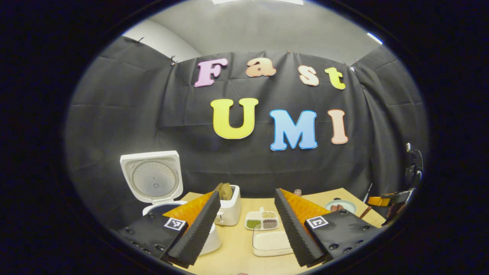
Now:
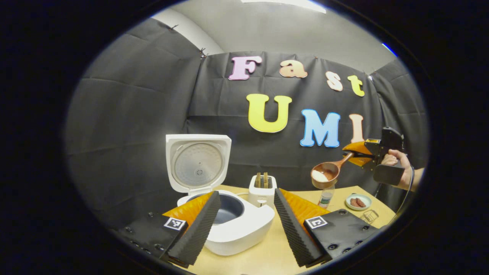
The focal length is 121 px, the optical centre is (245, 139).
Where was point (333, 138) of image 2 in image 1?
[309, 138]
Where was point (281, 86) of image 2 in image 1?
[248, 87]
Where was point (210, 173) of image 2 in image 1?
[166, 186]
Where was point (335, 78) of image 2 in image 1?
[310, 72]
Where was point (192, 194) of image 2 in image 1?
[155, 204]
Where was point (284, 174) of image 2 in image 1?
[255, 181]
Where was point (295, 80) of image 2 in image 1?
[263, 79]
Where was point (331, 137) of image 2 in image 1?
[306, 138]
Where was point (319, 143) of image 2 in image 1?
[293, 146]
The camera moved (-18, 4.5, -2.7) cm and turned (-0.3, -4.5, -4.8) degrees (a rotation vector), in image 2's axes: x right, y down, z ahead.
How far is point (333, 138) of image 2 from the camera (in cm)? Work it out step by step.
Same point in image 1: (309, 138)
Lens distortion: too large to triangulate
Depth by eye ≈ 80.5 cm
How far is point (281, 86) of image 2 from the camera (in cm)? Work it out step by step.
Same point in image 1: (248, 87)
Lens distortion: too large to triangulate
Depth by eye ≈ 90.1 cm
